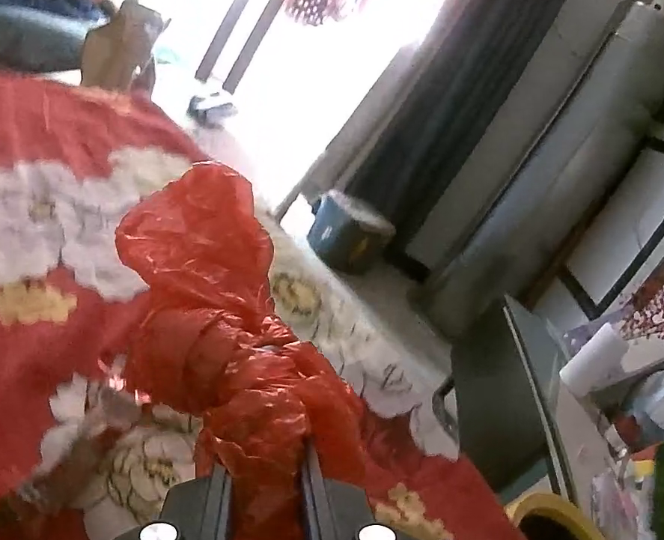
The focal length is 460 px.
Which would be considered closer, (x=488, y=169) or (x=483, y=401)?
(x=483, y=401)

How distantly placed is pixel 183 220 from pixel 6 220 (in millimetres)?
157

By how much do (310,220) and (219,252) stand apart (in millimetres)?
1965

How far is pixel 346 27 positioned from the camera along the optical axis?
260.8 centimetres

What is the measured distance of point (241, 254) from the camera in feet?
0.50

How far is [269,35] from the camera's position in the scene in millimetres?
2243

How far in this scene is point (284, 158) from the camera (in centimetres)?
126.0

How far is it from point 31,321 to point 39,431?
6.1 cm

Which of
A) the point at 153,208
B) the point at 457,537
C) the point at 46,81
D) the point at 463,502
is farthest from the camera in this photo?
the point at 46,81

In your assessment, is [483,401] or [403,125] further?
[403,125]

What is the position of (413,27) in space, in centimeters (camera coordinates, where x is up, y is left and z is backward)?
(105.1, -37.8, -177.4)

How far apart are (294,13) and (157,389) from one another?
300.8 centimetres

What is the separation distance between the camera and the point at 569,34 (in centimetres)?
168.4

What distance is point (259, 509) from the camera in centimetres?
9.4

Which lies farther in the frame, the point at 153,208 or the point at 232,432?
the point at 153,208

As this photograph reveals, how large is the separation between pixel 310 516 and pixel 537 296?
2.03 metres

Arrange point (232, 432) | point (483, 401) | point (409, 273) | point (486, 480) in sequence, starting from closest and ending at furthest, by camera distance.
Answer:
point (232, 432), point (486, 480), point (483, 401), point (409, 273)

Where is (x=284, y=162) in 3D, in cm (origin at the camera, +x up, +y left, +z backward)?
(29.4, 12.3, -123.3)

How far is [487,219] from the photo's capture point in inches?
73.79

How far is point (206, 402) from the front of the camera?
0.384 ft

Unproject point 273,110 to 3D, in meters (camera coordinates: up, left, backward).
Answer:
(0.944, 0.318, -2.585)

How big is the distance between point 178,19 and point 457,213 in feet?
5.92

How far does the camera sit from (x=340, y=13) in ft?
8.38
